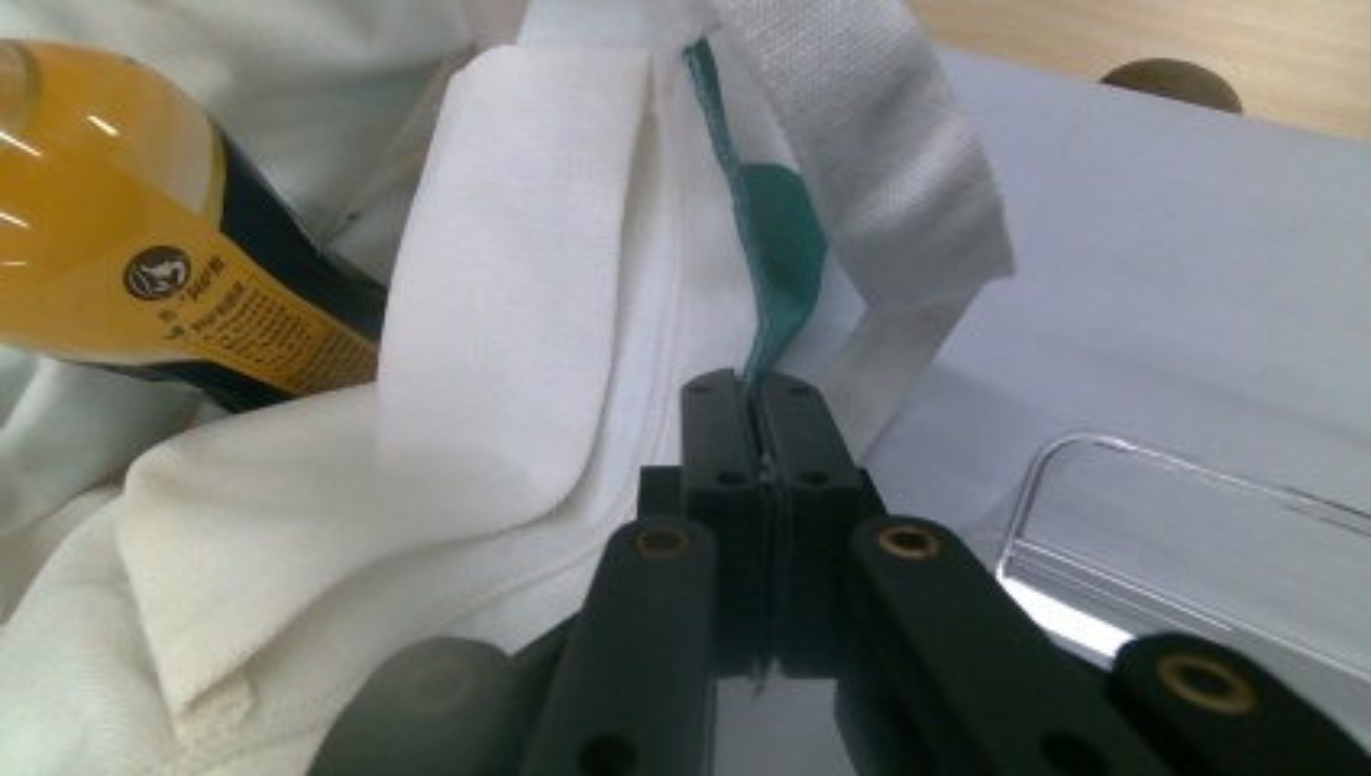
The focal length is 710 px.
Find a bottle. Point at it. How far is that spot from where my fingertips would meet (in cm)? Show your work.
Where the fingertips would meet: at (740, 428), depth: about 11.2 cm
Bottle: at (169, 279), depth: about 13.2 cm
Forward = object depth - fingertip depth = 13.2 - 11.2 = 2.0 cm
Right of the fingertips: about -10.6 cm
Down from the fingertips: about -2.7 cm
Straight-line distance = sqrt(forward^2 + right^2 + down^2) = sqrt(2.0^2 + (-10.6)^2 + (-2.7)^2) = 11.1 cm
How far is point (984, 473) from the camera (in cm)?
20.0
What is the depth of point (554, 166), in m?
0.147
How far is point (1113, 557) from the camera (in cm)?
18.6
